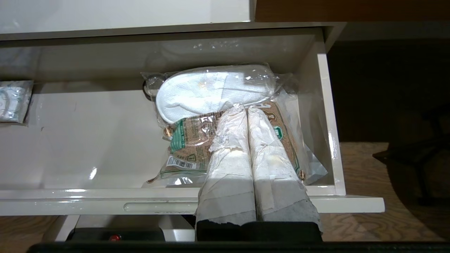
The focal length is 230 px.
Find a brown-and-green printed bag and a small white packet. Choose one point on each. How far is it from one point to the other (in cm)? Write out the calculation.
Brown-and-green printed bag: at (190, 141), depth ≈ 46.0 cm
Small white packet: at (12, 100), depth ≈ 53.2 cm
Difference across the image ≈ 44.6 cm
Depth difference = 53.2 - 46.0 = 7.2 cm
Straight-line distance = sqrt(difference across the image^2 + depth difference^2) = sqrt(44.6^2 + 7.2^2) = 45.2 cm
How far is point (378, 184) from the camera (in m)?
0.85
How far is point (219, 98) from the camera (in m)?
0.51
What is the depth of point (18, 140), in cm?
54.7
